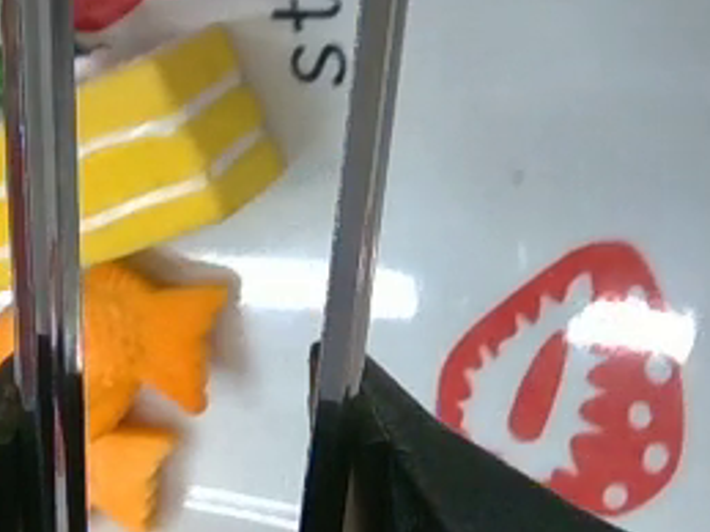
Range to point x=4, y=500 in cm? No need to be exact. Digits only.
9
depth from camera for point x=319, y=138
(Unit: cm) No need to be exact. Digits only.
21
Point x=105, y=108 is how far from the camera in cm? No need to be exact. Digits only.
19
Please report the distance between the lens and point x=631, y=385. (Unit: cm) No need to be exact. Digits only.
21
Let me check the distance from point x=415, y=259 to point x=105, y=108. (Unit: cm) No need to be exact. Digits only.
7
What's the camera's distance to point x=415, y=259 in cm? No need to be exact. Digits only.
21
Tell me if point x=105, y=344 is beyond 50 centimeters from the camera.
No.
